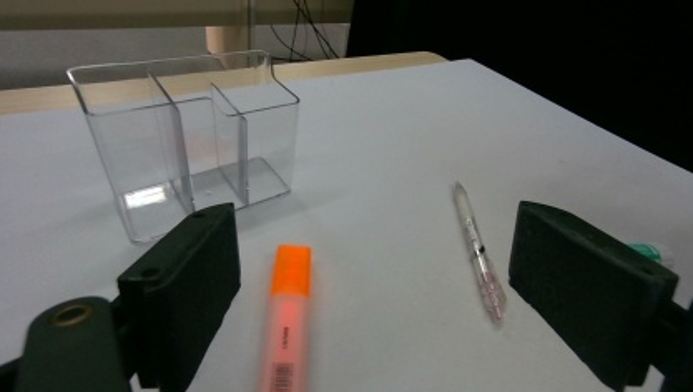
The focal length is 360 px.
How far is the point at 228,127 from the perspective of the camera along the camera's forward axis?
235mm

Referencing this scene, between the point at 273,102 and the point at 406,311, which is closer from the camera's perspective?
the point at 406,311

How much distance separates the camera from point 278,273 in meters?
0.234

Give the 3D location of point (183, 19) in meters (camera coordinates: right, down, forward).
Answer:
(-0.685, -0.745, 1.509)

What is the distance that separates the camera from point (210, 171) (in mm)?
249

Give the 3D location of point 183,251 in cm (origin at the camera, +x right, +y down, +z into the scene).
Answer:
(-3.2, 1.1, 7.1)

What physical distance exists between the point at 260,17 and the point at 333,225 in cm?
162.0

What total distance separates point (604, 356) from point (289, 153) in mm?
245

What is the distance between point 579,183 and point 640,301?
15.87 inches

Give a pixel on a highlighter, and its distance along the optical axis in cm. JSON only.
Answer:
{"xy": [286, 321], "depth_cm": 21.0}

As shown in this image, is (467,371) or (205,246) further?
(467,371)

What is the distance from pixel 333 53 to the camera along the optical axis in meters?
1.945

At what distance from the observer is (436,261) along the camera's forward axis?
0.928 feet

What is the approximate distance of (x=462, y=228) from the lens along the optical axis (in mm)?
317

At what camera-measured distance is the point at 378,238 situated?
29.1 centimetres

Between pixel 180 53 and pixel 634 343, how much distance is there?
7.922 feet

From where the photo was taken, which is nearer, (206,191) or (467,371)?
(467,371)

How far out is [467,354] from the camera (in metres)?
0.227
